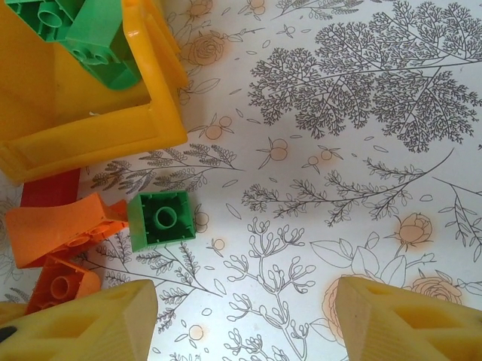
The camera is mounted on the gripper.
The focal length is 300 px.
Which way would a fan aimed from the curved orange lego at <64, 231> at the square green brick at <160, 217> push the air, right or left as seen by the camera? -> right
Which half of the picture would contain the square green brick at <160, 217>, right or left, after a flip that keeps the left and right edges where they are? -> left
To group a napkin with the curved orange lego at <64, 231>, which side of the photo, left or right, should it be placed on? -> left
